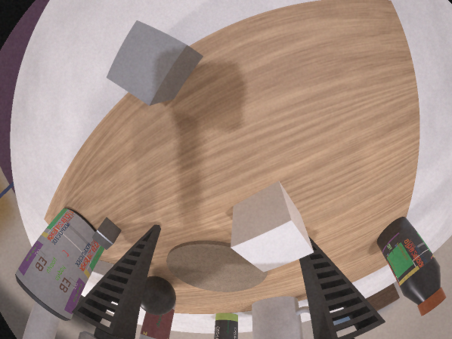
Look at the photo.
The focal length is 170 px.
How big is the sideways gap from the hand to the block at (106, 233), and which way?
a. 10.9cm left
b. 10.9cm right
a. 10.9cm left
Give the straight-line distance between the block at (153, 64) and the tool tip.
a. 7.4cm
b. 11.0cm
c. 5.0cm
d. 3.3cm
b. 11.0cm
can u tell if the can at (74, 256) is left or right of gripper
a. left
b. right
a. left
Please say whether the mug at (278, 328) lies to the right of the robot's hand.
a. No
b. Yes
b. Yes
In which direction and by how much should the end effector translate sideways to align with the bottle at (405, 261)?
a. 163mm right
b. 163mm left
a. 163mm right
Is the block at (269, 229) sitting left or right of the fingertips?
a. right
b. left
a. right
